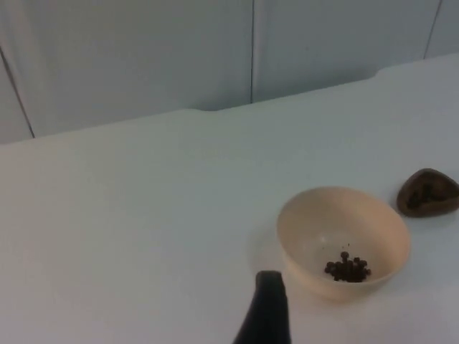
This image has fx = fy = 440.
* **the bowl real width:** 0.147 m
